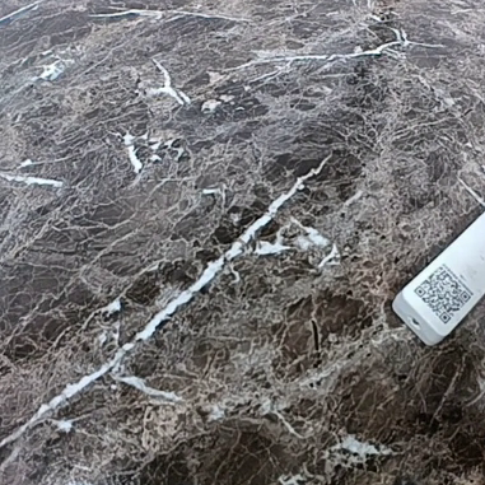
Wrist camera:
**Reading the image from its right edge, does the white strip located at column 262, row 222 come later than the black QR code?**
yes

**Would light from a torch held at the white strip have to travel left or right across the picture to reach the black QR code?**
right

